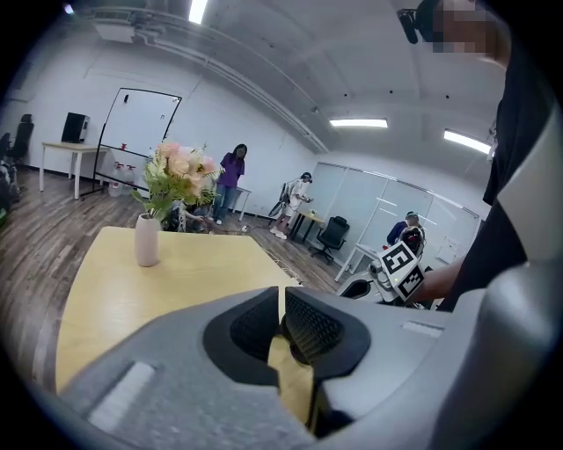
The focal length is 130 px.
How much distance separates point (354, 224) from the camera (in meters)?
2.99

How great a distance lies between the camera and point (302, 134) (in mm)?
3327

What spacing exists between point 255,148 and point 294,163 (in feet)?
4.41

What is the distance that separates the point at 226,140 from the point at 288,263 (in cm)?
294.0

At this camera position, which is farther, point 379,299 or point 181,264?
point 181,264

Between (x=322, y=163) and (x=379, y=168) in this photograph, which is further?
(x=322, y=163)

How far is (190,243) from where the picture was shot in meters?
0.42

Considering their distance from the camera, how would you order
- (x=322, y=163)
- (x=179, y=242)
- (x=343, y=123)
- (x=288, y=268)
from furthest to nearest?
1. (x=322, y=163)
2. (x=343, y=123)
3. (x=288, y=268)
4. (x=179, y=242)

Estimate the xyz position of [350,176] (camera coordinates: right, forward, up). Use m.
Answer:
(1.907, 3.253, 1.268)

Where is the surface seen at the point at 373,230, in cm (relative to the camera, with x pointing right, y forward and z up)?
(210.6, 264.4, -18.1)

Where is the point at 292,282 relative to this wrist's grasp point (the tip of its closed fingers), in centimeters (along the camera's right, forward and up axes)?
(3.6, 34.9, -16.6)

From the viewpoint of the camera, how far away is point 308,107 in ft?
9.30

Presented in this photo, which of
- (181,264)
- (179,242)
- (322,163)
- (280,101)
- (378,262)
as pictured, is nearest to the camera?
(378,262)

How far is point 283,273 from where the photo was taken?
491mm

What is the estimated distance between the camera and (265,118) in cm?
288.3

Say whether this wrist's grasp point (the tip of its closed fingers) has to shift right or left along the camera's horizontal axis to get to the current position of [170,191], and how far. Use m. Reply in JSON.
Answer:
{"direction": "left", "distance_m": 0.223}

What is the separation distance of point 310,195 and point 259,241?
96.23 inches

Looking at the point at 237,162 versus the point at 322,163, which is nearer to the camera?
the point at 237,162

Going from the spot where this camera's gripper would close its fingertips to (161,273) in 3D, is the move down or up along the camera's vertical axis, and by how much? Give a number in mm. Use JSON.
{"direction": "down", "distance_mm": 74}

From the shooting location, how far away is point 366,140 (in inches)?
117.75

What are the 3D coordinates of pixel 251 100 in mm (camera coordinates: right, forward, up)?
(-704, 2495, 2962)

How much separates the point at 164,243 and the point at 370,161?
160.85 inches

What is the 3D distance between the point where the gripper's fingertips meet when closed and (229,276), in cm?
31.8

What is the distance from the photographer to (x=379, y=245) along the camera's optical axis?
8.169 feet

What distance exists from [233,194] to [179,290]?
241.8 cm

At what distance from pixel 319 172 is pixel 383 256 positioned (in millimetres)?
4280

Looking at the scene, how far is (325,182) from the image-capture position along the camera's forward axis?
3811 mm
